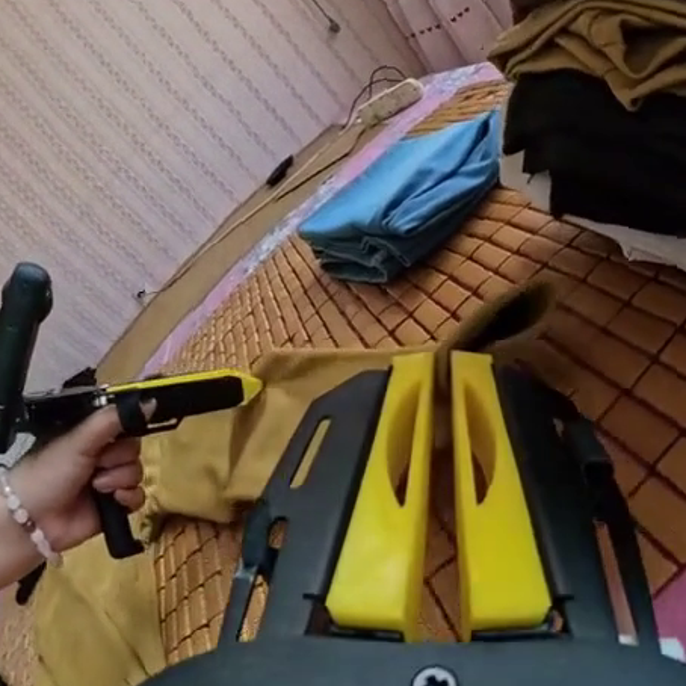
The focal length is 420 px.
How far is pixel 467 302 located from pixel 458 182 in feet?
0.499

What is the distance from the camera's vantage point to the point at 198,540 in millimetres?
377

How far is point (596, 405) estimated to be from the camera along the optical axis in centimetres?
20.4

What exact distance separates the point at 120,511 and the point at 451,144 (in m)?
0.477

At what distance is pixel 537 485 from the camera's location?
7.1cm

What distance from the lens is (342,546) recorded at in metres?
0.070

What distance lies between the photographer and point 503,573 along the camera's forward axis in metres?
0.058

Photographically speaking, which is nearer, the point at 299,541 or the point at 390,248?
the point at 299,541

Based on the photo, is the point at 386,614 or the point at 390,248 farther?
the point at 390,248

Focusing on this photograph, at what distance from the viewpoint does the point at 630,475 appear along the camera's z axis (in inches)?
6.60

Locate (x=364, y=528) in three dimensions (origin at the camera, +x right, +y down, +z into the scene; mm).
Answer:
(3, 33, 71)

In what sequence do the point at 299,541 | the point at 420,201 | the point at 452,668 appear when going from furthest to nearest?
the point at 420,201
the point at 299,541
the point at 452,668

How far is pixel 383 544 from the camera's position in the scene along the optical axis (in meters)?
0.068

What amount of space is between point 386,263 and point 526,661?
0.417 m

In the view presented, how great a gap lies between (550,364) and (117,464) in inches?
12.05

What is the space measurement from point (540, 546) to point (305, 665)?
4.2 centimetres

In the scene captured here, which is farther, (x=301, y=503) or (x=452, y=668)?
(x=301, y=503)

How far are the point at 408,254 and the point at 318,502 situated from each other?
1.221ft

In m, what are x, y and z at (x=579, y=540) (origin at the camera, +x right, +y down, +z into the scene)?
(0.039, 0.034, 0.060)

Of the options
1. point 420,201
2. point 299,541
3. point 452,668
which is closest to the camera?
point 452,668

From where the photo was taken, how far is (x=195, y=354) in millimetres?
841

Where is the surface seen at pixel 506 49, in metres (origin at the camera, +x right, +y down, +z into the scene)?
(0.083, -0.167, 0.191)

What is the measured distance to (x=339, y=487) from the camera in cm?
7.9
